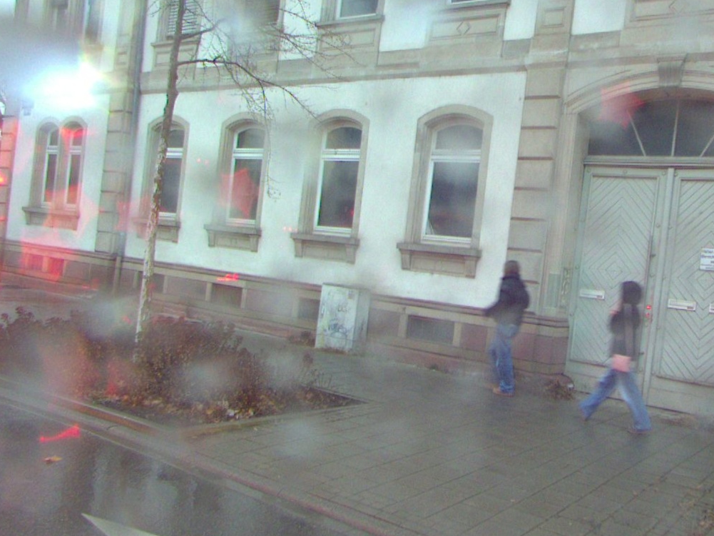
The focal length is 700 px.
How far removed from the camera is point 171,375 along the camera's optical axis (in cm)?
753

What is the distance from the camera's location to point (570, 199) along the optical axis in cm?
954

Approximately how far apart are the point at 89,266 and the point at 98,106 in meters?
3.45

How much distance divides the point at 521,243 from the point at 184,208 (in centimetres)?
786

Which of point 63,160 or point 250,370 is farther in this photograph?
point 63,160

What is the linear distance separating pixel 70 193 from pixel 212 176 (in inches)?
210

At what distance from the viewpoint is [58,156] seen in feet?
58.8

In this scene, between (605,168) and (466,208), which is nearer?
(605,168)

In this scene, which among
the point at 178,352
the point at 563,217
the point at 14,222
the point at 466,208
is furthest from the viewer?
the point at 14,222

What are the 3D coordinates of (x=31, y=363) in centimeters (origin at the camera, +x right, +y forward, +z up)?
(-335, 801, -97)

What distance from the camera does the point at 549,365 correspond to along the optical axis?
9.50m

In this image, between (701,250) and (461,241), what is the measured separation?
359 cm

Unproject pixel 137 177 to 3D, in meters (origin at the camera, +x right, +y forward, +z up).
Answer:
(-4.64, 16.27, 1.87)

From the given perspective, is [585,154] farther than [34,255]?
No

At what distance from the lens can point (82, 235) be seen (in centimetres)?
1713

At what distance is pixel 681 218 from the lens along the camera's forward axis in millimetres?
8896

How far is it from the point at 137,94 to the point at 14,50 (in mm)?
2679

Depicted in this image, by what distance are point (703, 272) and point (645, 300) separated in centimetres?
201

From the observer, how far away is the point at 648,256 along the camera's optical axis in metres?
9.12

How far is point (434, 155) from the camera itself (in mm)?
11332

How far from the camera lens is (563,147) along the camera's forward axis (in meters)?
9.63

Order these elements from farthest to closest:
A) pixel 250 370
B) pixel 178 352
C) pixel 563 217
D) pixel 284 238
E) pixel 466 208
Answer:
pixel 284 238 > pixel 466 208 > pixel 563 217 > pixel 250 370 > pixel 178 352

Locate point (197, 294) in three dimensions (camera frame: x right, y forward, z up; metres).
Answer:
(-3.06, 14.60, -0.51)
